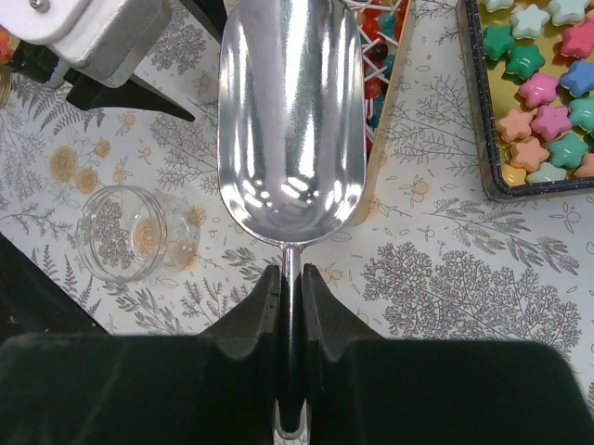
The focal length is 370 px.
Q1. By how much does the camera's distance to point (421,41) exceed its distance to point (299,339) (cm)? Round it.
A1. Point (421,41) is farther from the camera than point (299,339) by 19 cm.

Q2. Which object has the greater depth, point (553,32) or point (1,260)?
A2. Between point (1,260) and point (553,32), the one that lies farther from the camera is point (1,260).

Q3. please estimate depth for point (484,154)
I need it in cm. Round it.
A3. The distance from the camera to point (484,154) is 25 cm.

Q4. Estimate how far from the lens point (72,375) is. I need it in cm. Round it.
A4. Seen from the camera, point (72,375) lies at a depth of 3 cm.

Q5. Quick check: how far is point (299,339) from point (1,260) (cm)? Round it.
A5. The vector from point (299,339) to point (1,260) has a length of 47 cm.

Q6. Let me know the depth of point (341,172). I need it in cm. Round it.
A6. Measured from the camera, point (341,172) is 13 cm away.

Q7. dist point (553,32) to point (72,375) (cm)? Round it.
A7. The direct distance between point (553,32) and point (72,375) works out to 35 cm.

